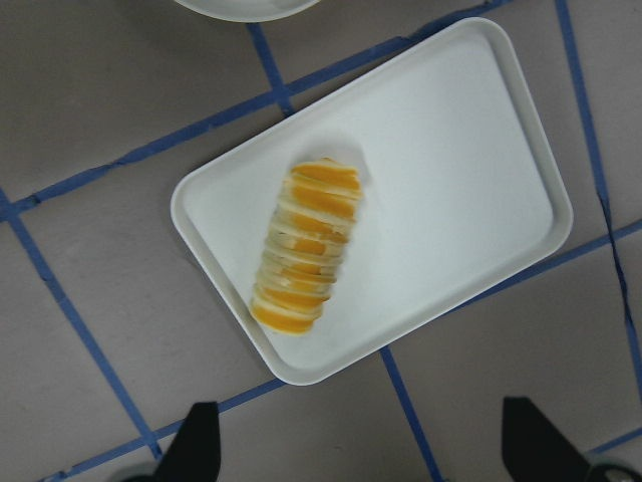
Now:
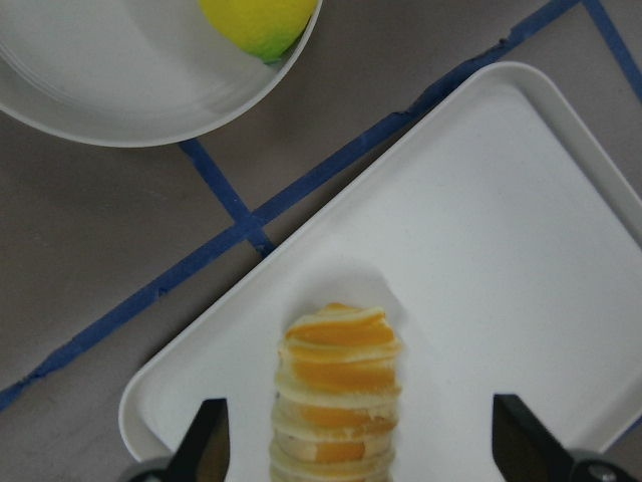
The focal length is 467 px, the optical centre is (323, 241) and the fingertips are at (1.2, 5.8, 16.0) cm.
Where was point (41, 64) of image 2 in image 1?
out of view
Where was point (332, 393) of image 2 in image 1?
[313, 209]
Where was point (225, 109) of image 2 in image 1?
[284, 7]
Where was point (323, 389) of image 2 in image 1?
[308, 205]
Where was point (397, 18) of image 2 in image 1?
out of view
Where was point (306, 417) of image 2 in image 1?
[293, 220]
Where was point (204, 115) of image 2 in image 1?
[269, 7]
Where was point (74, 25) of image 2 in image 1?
out of view
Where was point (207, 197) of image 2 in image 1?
[257, 67]
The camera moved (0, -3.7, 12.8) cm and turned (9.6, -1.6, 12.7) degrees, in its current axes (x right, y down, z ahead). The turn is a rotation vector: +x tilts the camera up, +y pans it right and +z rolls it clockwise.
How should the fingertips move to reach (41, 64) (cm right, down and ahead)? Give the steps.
Match in image 1: out of view, so can't triangulate
Depth ≈ 23.1 cm
Right of the camera = (x - centre x) × depth / focal length = (41 - 323) × 23.1 / 467 = -13.9 cm
Down from the camera = (y - centre y) × depth / focal length = (64 - 241) × 23.1 / 467 = -8.8 cm
Offset = (right, down, depth) - fingertips = (-13.9, -8.8, 23.1) - (1.2, 5.8, 16.0) = (-15.1, -14.6, 7.1) cm
Is that point where the fingertips would close? no
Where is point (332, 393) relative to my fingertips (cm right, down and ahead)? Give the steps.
Match in image 1: (313, 209)
Lens distortion: small
With the camera's turn undone = (313, 209) rotated by (-9.6, 1.6, -12.7) degrees = (328, 288)
Shift in y = 288 - 393 = -105 px
Pixels from centre = 288 - 241 = 47 px
Depth = (focal length × move down - pixels from centre × move ahead) / shift = (467 × (-3.7) - 47 × 12.8) / (-105) = (-1727.9 - 601.6) / (-105) = -2329.5 / (-105) = 22.2 cm
Right of the camera = (x - centre x) × depth / focal length = (332 - 323) × 22.2 / 467 = 0.4 cm
Down from the camera = (y - centre y) × depth / focal length = (393 - 241) × 22.2 / 467 = 7.2 cm
Offset = (right, down, depth) - fingertips = (0.4, 7.2, 22.2) - (1.2, 5.8, 16.0) = (-0.8, 1.4, 6.2) cm
Is that point where the fingertips would close? no
